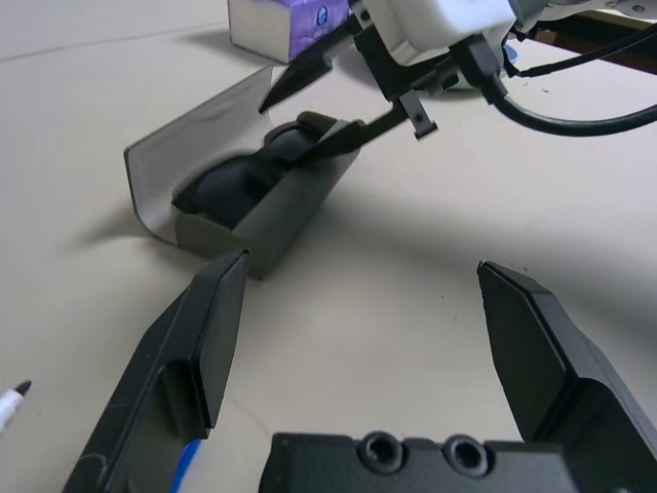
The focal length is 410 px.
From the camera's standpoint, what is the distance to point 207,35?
0.54 m

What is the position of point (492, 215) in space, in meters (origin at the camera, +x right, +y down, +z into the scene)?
(0.129, -0.027, 0.318)

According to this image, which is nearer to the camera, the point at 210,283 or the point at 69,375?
the point at 210,283

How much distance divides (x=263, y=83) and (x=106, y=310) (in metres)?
0.23

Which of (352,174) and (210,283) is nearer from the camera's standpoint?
(210,283)

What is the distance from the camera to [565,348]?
83 millimetres

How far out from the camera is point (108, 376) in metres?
0.20

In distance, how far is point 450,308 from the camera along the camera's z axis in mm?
249

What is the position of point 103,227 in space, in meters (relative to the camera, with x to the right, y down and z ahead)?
(-0.152, -0.015, 0.273)

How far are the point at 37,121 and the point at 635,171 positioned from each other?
1.800ft

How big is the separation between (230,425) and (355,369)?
2.69 inches

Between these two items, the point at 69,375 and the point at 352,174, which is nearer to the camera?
the point at 69,375

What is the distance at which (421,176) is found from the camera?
1.142 ft

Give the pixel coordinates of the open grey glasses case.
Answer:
[230, 196]

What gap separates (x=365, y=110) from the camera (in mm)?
426

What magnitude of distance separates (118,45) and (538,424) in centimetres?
57.0

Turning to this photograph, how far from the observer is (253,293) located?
0.806 ft

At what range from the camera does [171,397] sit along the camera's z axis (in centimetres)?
7.9
